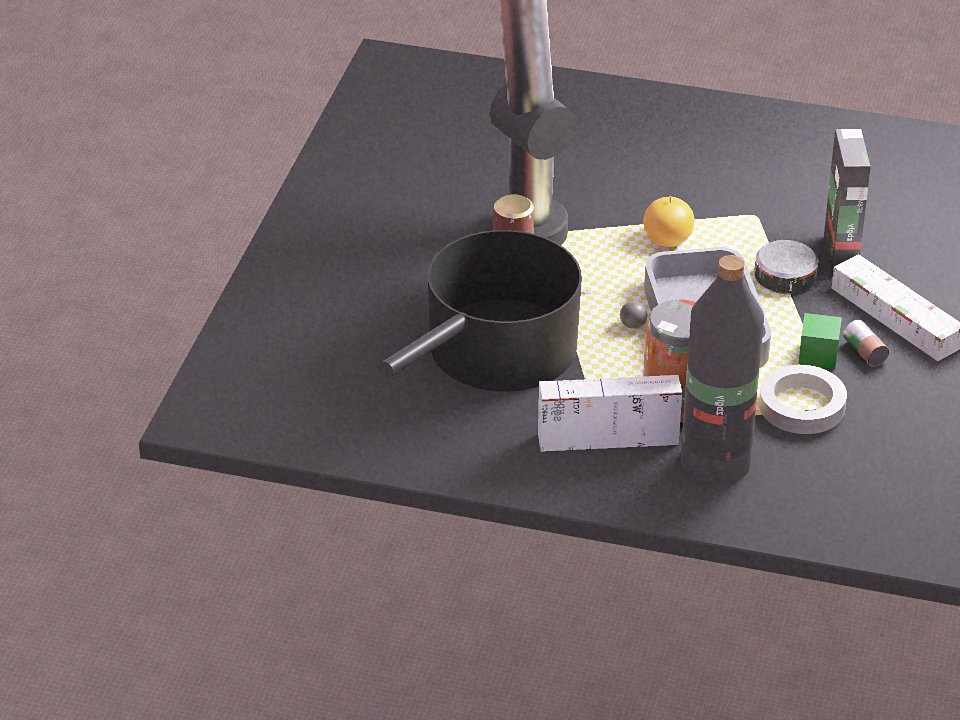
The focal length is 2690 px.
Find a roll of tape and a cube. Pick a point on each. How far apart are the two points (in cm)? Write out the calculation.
Roll of tape: pixel (799, 417), depth: about 340.2 cm
Cube: pixel (819, 340), depth: about 349.3 cm
Gap across the image: about 10.5 cm
Depth gap = 349.3 - 340.2 = 9.1 cm
Distance = sqrt(gap across the image^2 + depth gap^2) = sqrt(10.5^2 + 9.1^2) = 13.9 cm
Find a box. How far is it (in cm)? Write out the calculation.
Position in the image: (897, 307)
Edges: (886, 324), (909, 289)
Size in pixels = sqrt((909 - 886)^2 + (324 - 289)^2) = 42 px
Physical size: about 5.7 cm
Distance = focal length * physical size / size in pixels = 2690 * 5.7 / 42 = 365.1 cm
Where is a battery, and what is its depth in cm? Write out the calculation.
Position in the image: (866, 343)
Edges: (849, 325), (883, 361)
Size in pixels = sqrt((883 - 849)^2 + (361 - 325)^2) = 50 px
Physical size: about 6.6 cm
Distance = focal length * physical size / size in pixels = 2690 * 6.6 / 50 = 355.1 cm
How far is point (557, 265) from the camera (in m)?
3.551
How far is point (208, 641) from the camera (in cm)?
430.1
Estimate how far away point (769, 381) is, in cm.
345.8
